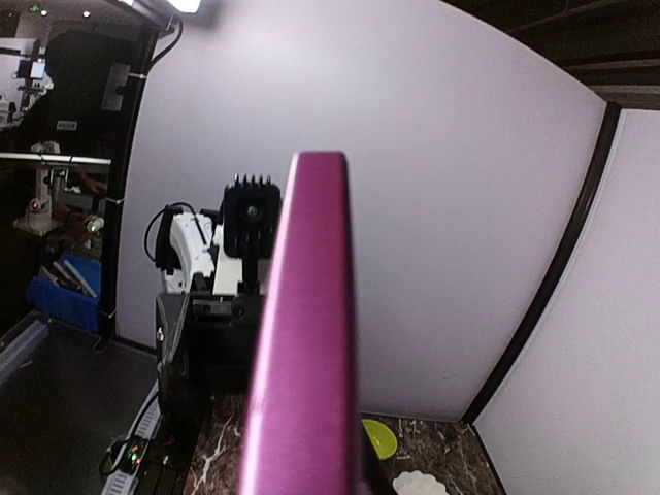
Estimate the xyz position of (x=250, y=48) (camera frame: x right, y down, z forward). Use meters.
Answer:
(-0.129, -0.366, 0.570)

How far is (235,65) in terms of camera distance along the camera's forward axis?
0.579 m

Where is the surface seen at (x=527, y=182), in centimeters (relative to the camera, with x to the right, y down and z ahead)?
(46.1, -14.8, 68.6)

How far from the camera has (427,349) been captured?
821mm

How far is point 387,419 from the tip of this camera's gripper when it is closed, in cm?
82.9

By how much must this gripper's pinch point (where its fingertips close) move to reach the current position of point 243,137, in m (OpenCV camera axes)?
(-0.143, -0.259, 0.536)

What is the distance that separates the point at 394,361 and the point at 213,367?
0.689 metres

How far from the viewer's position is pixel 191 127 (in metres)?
0.616

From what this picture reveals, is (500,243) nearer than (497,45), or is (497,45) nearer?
(497,45)

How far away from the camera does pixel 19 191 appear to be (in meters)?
0.966

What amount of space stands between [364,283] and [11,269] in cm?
106.5

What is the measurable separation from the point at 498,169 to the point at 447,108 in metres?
0.175

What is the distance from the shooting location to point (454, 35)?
570 mm

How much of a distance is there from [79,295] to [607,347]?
3.842 feet

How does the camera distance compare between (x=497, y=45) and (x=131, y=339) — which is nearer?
(x=497, y=45)

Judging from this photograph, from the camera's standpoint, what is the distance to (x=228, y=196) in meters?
0.217

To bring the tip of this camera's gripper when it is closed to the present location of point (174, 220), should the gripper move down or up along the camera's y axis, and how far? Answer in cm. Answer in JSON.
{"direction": "up", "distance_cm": 9.5}

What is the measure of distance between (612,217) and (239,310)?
2.696ft

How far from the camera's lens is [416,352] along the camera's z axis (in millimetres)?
822

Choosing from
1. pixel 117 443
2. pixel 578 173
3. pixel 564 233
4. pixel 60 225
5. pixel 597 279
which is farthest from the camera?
pixel 60 225

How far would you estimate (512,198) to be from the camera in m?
0.698

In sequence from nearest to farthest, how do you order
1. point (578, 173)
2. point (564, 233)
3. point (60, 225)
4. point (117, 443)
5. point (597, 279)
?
point (117, 443), point (597, 279), point (578, 173), point (564, 233), point (60, 225)

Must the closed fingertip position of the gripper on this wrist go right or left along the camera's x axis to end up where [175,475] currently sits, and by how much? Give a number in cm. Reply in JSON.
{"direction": "left", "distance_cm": 25.4}

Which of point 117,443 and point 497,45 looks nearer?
point 117,443

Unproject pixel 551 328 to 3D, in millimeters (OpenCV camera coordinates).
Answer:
(567, 196, 726)

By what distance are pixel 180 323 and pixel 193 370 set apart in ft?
0.188

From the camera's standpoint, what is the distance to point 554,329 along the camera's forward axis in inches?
28.20
